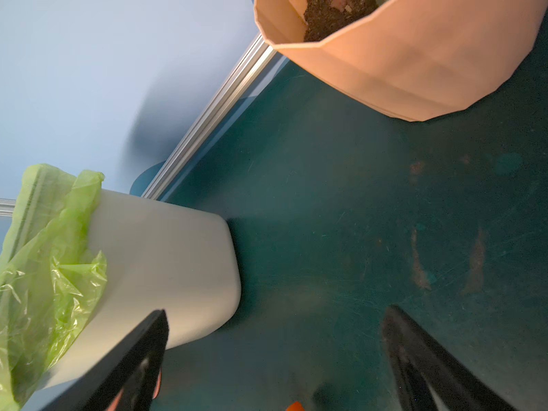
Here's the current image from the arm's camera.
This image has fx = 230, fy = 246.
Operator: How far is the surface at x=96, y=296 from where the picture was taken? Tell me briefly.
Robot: Somewhere near 25.0 cm.
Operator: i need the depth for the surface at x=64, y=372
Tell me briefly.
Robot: Somewhere near 26.0 cm.
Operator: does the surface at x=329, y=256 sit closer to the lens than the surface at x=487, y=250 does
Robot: No.
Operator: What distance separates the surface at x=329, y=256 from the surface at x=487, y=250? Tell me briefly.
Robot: Roughly 15.7 cm in a straight line.
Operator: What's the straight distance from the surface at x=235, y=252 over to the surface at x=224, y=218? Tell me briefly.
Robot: They're about 8.4 cm apart.
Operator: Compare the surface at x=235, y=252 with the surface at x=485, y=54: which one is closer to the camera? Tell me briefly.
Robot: Going with the surface at x=485, y=54.
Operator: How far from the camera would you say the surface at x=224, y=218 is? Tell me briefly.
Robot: Roughly 50.9 cm from the viewpoint.
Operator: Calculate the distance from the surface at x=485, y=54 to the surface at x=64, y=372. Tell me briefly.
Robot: Approximately 47.3 cm.
